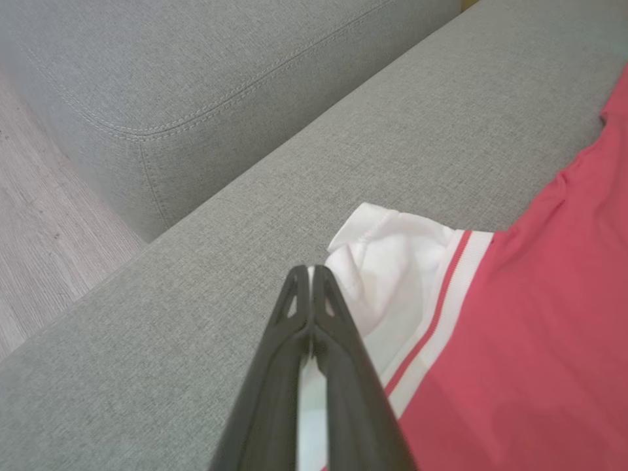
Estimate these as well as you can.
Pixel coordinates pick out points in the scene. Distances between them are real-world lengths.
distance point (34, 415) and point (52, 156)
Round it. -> 70 centimetres
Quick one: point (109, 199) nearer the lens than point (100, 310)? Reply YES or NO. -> NO
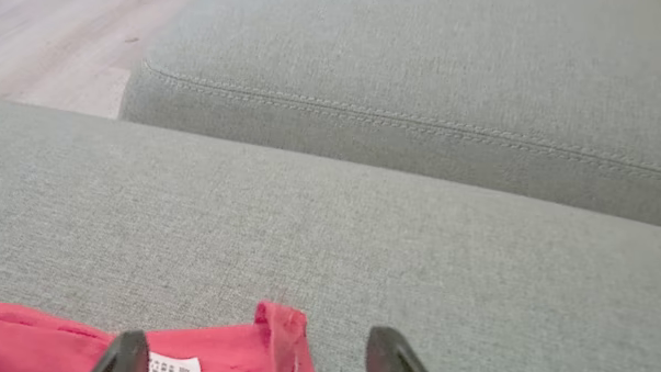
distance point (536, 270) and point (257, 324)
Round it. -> 13 centimetres
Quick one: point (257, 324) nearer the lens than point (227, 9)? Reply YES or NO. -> YES
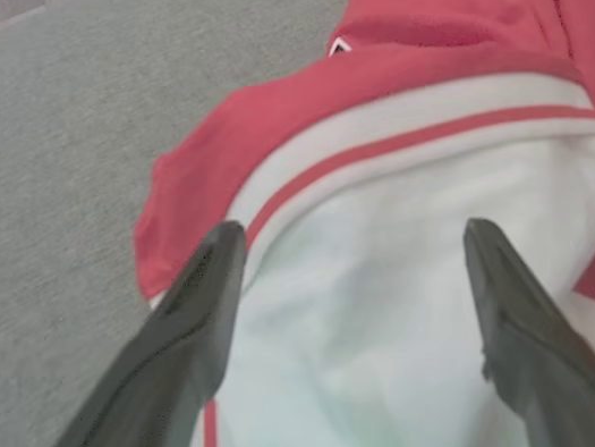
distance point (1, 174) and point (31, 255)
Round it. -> 5 centimetres
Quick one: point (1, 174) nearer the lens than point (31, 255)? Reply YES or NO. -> NO
